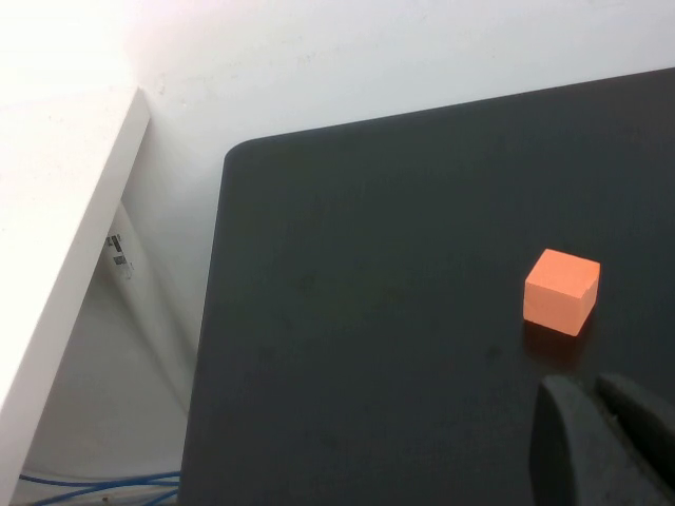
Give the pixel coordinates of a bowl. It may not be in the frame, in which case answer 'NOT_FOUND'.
NOT_FOUND

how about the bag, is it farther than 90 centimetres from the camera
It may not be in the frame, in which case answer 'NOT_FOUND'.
NOT_FOUND

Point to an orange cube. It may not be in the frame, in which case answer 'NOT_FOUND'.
[561, 290]

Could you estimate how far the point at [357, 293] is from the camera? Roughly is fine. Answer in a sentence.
The distance from the camera to the point at [357, 293] comes out to 52 centimetres.

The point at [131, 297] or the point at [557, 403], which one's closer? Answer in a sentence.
Weighing the point at [557, 403] against the point at [131, 297] for camera distance, the nearer is the point at [557, 403].

